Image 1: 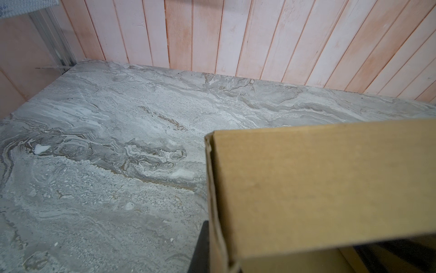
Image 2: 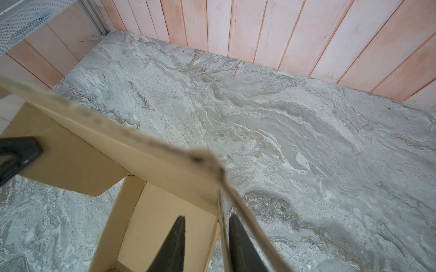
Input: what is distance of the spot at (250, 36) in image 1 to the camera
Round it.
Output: around 41cm
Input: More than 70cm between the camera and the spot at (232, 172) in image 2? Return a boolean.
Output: false
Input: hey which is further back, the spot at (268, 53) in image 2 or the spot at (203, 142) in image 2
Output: the spot at (268, 53) in image 2
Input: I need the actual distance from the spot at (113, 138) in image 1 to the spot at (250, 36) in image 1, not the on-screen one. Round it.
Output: around 40cm
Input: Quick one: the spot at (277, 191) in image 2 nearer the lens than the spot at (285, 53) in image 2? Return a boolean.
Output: true
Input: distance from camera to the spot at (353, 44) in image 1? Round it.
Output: around 41cm
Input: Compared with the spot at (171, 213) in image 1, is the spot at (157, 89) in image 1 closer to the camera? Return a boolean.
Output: false
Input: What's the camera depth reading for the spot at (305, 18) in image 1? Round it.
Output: around 38cm
